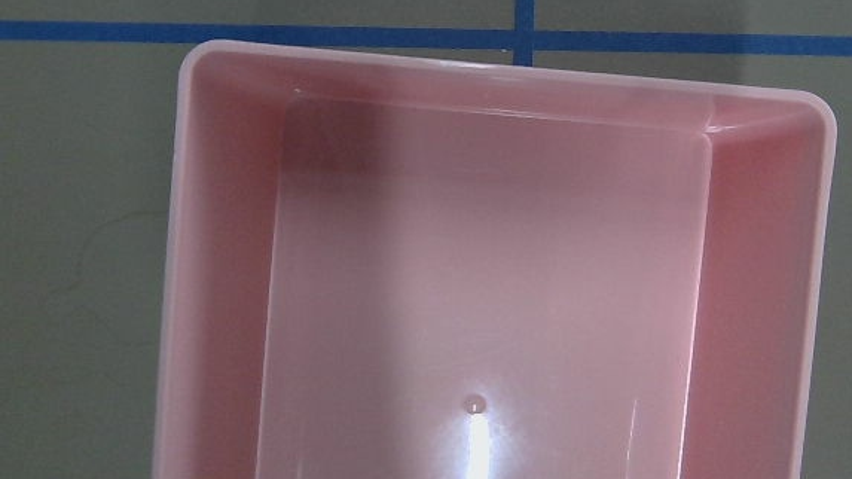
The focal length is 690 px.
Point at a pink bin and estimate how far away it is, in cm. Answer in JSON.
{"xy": [483, 304], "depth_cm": 36.0}
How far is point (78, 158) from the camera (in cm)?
36.0
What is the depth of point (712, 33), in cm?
35.7
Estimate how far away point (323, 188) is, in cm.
35.7
